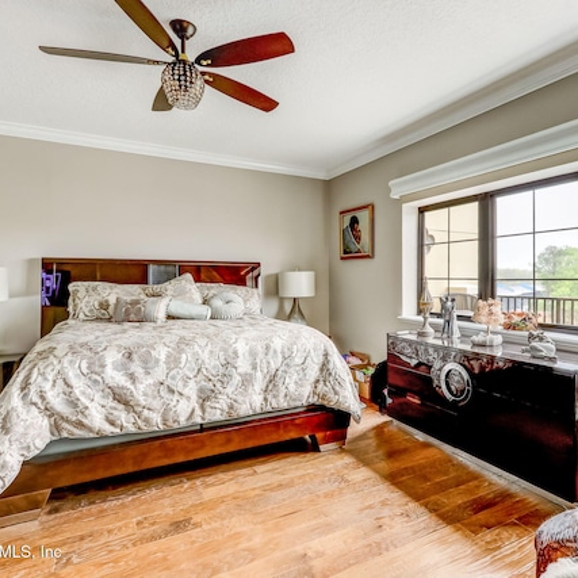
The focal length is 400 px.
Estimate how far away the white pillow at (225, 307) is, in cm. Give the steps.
Edges: (207, 305), (245, 305)
Physical size ≈ 32.3 cm
Apparent size = 245 - 207 = 38 px
Distance = focal length * physical size / apparent size = 400 * 32.3 / 38 = 340.0 cm
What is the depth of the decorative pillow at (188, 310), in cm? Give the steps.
Edges: (166, 307), (211, 315)
Physical size ≈ 37.1 cm
Apparent size = sqrt((211 - 166)^2 + (315 - 307)^2) = 46 px
Distance = focal length * physical size / apparent size = 400 * 37.1 / 46 = 322.6 cm
